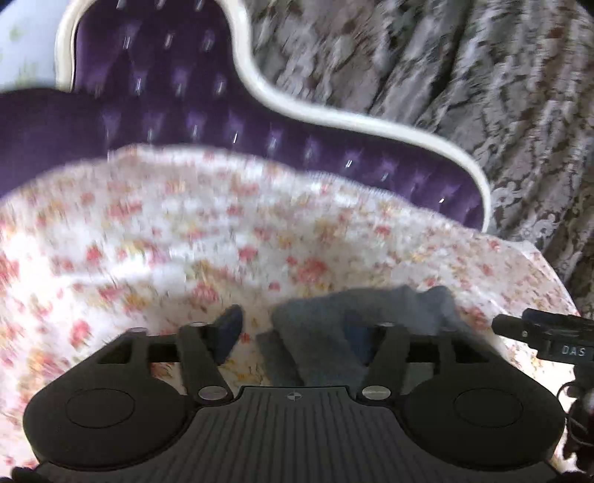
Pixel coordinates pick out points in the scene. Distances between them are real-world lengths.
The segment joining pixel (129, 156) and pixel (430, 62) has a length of 0.737 meters.
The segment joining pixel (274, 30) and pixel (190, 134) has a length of 0.341 meters.
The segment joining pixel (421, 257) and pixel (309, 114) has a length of 0.427 meters.
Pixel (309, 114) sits 0.619 meters from the camera.
